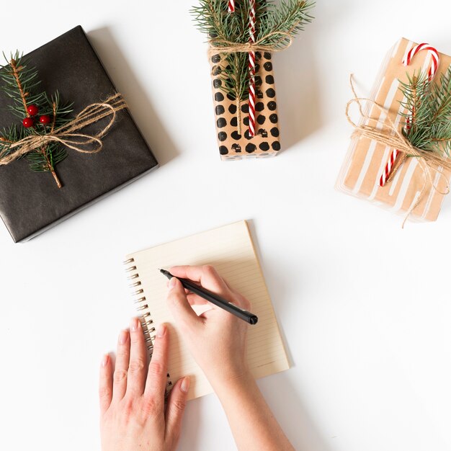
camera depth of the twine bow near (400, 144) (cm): 64.1
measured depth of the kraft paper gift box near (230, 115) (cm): 65.0
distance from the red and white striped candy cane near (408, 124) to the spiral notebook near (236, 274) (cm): 26.6
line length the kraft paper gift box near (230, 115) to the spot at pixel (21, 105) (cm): 24.4
